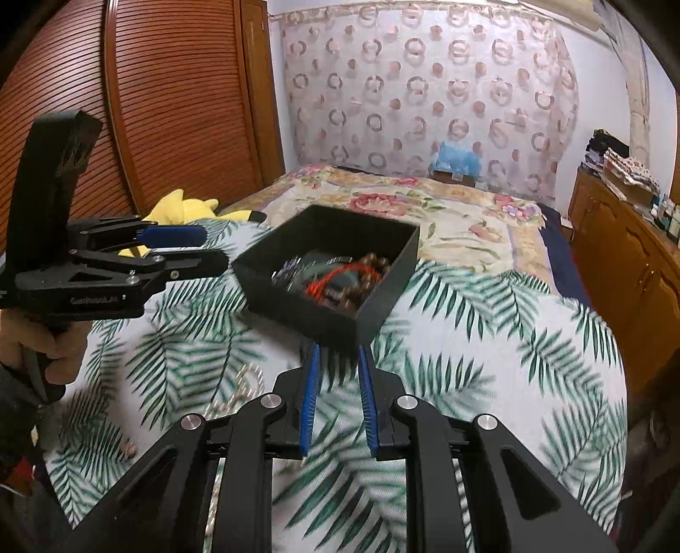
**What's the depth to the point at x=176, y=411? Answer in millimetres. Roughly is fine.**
171 mm

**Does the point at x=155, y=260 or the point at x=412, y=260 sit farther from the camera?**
the point at x=412, y=260

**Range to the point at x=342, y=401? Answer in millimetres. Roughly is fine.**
177 mm

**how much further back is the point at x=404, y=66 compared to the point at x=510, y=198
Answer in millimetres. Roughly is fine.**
255 mm

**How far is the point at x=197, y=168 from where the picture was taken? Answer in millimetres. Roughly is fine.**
943 mm

